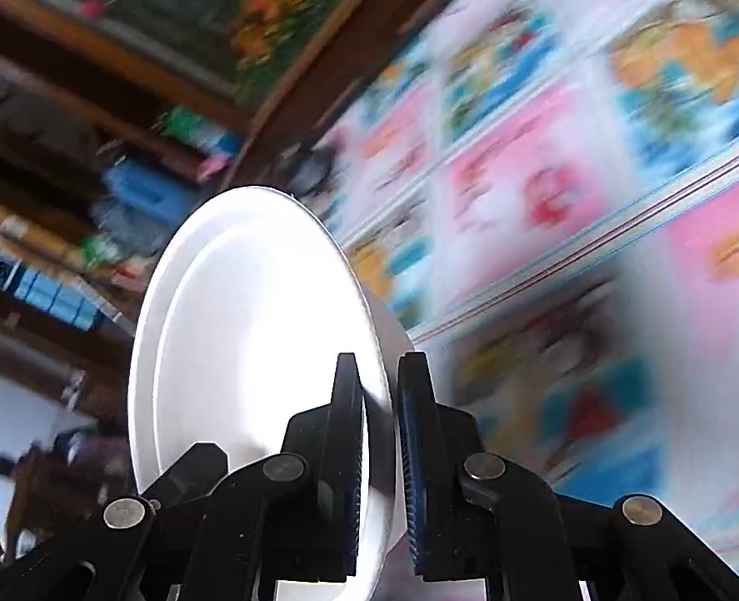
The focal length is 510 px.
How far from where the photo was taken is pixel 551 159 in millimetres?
278

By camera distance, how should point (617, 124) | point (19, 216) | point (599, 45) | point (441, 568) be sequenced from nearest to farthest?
point (441, 568)
point (617, 124)
point (599, 45)
point (19, 216)

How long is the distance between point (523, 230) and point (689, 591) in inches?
9.57

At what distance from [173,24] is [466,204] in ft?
4.253

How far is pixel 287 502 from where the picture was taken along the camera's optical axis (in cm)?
7.6

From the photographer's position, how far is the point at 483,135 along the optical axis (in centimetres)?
34.9

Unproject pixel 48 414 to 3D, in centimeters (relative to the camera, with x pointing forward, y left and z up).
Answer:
(405.1, 296.7, -113.4)

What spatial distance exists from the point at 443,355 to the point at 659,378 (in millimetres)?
140

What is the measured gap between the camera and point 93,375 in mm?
3501

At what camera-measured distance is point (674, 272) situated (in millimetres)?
187

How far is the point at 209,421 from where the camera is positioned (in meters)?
0.205

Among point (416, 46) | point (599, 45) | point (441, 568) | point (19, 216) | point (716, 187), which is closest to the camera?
point (441, 568)

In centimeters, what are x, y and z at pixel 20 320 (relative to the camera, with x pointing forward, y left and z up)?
(316.3, 256.0, -21.3)

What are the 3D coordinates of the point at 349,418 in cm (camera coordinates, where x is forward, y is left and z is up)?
(9.5, 0.4, -2.2)

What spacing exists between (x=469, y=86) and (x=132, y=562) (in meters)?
0.412

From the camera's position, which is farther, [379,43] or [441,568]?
[379,43]

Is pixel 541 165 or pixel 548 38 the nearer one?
pixel 541 165

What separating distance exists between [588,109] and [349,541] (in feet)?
0.893

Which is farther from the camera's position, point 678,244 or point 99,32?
point 99,32

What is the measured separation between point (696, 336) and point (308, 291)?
0.147 m

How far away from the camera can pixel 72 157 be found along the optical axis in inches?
79.11

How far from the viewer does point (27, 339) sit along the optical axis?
10.469 ft

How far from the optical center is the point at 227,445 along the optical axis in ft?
0.665
